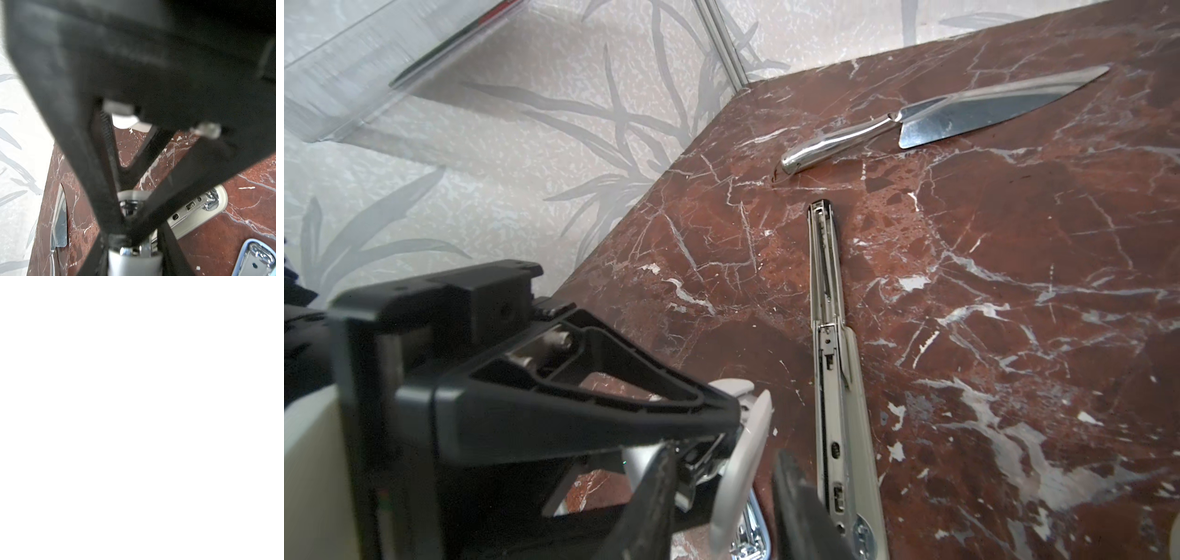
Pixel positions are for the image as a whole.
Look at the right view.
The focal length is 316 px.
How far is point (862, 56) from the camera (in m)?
0.527
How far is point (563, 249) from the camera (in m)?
0.659
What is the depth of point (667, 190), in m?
0.614
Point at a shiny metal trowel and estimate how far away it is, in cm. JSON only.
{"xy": [953, 115], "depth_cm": 32.0}
